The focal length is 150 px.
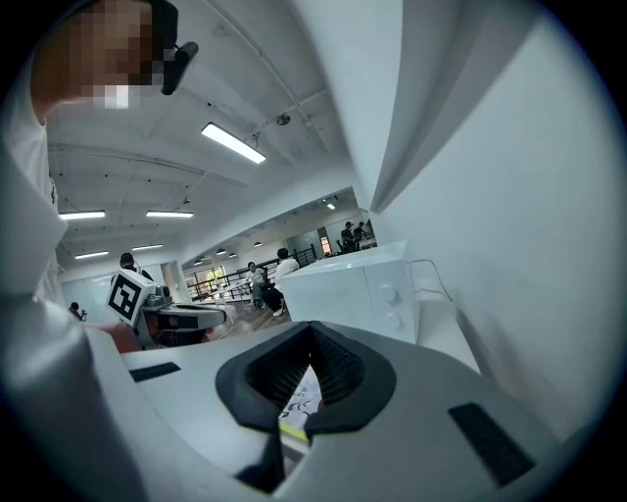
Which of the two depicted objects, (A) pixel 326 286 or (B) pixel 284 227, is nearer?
(A) pixel 326 286

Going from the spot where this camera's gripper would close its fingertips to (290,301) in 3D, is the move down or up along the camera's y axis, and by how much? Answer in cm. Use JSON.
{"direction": "down", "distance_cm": 15.1}

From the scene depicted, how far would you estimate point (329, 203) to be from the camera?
4.58 metres

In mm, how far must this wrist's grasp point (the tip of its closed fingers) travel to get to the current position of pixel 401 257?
286

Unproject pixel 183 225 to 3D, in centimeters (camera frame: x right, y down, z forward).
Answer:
(-490.2, -90.6, 468.2)

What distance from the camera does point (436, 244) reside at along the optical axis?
72.0cm

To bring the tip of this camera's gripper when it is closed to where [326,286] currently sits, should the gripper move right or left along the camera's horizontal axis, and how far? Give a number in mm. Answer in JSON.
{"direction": "right", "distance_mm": 56}

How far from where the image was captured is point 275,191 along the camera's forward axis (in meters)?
3.52

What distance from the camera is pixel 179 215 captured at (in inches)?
116.00

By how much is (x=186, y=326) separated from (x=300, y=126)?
3.08 metres

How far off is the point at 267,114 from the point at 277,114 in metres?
0.16

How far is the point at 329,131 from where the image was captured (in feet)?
7.55

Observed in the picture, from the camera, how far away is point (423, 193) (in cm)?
69.7

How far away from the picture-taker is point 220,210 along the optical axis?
4.18 metres

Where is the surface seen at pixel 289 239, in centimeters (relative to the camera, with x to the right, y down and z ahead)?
(-70.5, -32.9, 501.8)

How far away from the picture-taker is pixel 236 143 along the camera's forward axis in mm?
1691

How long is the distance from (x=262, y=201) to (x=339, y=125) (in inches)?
99.58

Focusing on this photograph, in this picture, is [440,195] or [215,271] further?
[215,271]

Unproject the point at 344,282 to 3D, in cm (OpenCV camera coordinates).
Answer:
(9.2, 9.1, 38.7)

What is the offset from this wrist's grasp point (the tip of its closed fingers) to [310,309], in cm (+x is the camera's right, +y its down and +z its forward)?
(0.7, 15.8, 39.1)

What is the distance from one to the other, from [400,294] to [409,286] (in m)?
0.03

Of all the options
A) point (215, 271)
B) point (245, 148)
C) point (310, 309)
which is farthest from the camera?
point (215, 271)

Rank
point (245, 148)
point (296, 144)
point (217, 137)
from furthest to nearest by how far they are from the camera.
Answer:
point (296, 144) → point (245, 148) → point (217, 137)

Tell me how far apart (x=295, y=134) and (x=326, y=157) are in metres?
0.89

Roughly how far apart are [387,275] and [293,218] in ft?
15.80

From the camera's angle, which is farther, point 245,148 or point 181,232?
point 181,232

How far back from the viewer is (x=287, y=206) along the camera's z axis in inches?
136.14
